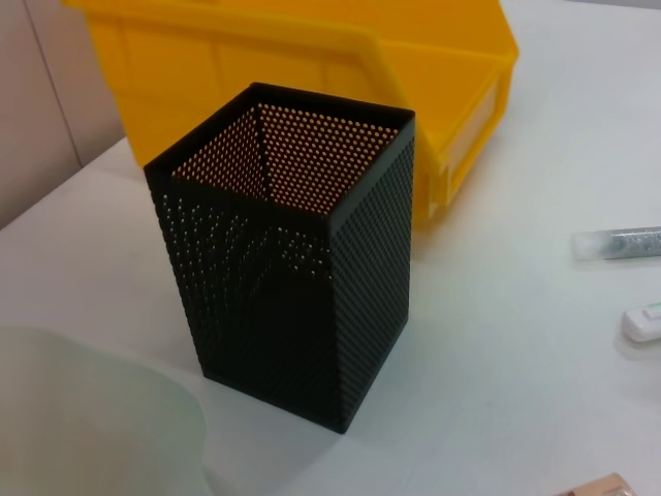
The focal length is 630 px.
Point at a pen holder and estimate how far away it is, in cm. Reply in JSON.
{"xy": [289, 278], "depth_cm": 20.8}
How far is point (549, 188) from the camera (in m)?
0.373
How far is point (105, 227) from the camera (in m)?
0.370
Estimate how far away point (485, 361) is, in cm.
27.8
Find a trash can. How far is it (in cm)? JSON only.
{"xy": [309, 52], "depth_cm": 28.5}
